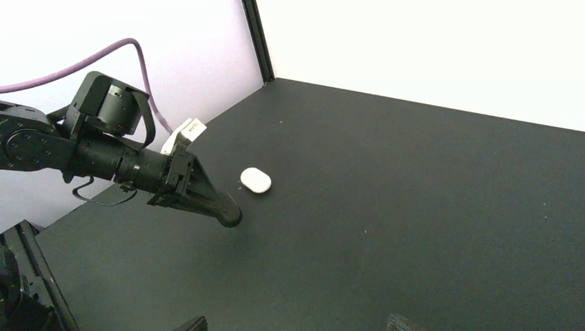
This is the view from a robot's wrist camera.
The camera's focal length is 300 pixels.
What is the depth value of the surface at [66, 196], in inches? 25.2 inches.
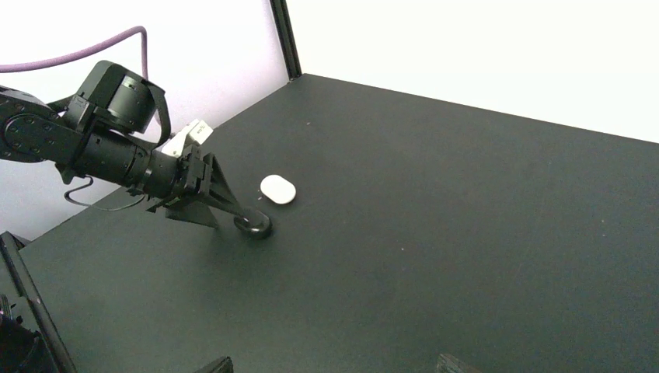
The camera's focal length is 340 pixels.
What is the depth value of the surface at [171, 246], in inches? 19.5 inches.
